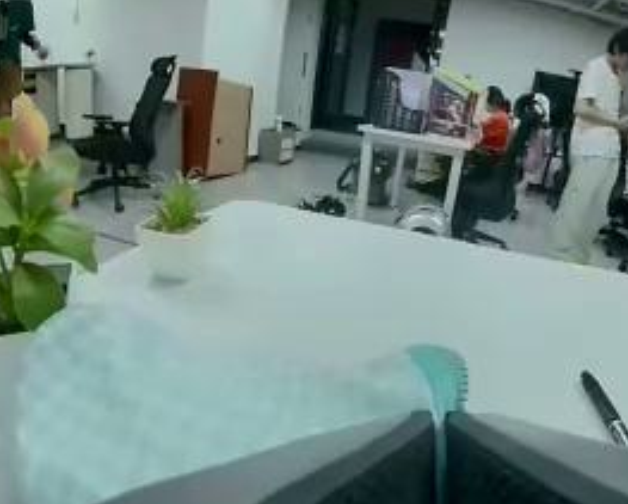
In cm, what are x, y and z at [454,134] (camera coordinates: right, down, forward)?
(77.8, -68.2, 188.9)

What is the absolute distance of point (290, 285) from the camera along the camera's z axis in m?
0.33

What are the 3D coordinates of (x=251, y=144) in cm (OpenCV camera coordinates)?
(-73.5, -120.9, 415.9)

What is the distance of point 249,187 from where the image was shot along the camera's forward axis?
3.30 meters

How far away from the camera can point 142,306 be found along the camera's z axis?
0.29 m

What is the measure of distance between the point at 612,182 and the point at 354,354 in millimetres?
2267

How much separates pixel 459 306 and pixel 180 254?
0.24 m

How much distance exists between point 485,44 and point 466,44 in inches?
9.89

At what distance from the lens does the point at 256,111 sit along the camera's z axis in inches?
158.69

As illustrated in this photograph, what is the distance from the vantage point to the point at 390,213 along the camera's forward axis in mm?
2822

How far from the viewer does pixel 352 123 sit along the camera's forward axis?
4.97m

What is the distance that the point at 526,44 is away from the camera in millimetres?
3634

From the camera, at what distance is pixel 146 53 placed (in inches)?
126.10

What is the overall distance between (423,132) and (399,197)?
1.37 m

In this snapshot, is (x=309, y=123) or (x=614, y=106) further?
(x=309, y=123)

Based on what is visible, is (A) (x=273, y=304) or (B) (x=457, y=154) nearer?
(A) (x=273, y=304)

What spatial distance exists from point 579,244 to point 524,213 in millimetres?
1434

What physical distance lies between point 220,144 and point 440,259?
3315 mm

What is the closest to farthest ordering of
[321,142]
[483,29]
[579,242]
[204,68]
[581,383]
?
1. [581,383]
2. [579,242]
3. [204,68]
4. [483,29]
5. [321,142]

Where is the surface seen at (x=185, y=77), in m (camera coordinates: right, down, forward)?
(-1.218, -1.524, 3.153)

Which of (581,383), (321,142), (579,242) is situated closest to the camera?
(581,383)

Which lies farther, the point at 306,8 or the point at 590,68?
the point at 306,8

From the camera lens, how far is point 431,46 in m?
4.16
